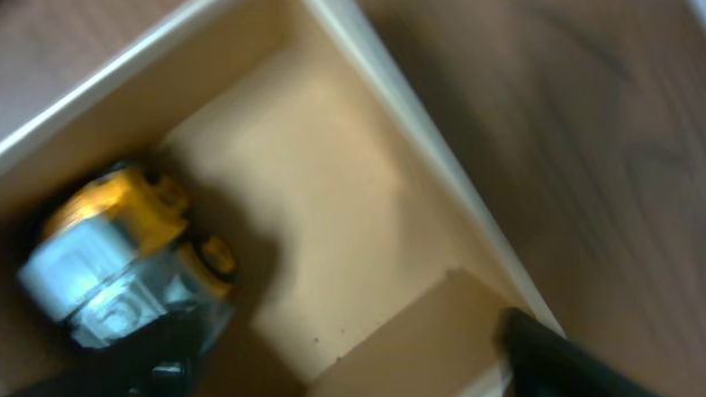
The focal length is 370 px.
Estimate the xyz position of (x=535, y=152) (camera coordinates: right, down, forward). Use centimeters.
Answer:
(12.5, -3.1, 25.1)

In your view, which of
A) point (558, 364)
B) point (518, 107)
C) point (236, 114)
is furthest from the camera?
point (518, 107)

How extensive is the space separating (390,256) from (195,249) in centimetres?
12.1

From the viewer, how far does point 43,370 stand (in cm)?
15.3

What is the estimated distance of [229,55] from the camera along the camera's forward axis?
16.6cm

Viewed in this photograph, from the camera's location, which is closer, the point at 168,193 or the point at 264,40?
the point at 264,40

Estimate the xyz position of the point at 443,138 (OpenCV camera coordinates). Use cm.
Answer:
(5.9, -4.0, 24.0)

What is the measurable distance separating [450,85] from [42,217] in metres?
0.24

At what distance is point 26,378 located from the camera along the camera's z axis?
144 mm

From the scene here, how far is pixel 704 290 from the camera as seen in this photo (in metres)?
0.28

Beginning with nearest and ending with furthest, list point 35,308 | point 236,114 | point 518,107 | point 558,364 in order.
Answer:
point 558,364, point 35,308, point 236,114, point 518,107

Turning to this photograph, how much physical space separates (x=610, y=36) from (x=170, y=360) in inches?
12.21

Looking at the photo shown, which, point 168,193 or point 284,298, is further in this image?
point 284,298

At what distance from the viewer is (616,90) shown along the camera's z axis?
253 mm

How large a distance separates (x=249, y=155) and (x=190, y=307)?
0.311 ft

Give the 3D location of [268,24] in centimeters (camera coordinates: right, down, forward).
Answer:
(-3.8, -7.9, 16.4)

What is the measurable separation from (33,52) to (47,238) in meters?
0.12

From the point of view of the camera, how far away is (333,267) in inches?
9.46

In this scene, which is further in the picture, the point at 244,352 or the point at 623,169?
the point at 623,169

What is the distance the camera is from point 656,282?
27.7 cm

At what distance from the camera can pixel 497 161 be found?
0.25 meters

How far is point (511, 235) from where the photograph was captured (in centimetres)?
25.6

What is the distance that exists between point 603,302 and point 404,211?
0.563 ft
